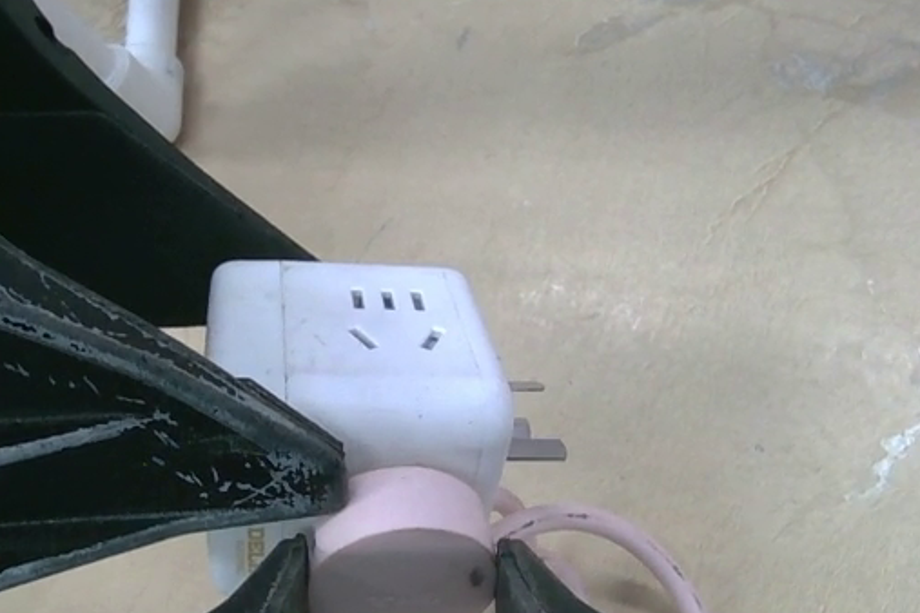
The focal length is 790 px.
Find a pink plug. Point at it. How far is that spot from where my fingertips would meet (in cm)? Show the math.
Where the fingertips would meet: pixel (405, 559), depth ~ 14.8 cm
Pink plug: pixel (403, 570), depth ~ 13.8 cm
Forward = object depth - fingertip depth = 13.8 - 14.8 = -1.0 cm
Right of the fingertips ~ 0.0 cm
Down from the fingertips ~ 0.0 cm
Straight-line distance = sqrt(forward**2 + right**2 + down**2) = sqrt((-1.0)**2 + 0.0**2 + 0.0**2) = 1.0 cm
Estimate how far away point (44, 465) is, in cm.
12.0
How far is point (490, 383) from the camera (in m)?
0.15
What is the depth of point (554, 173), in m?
0.30
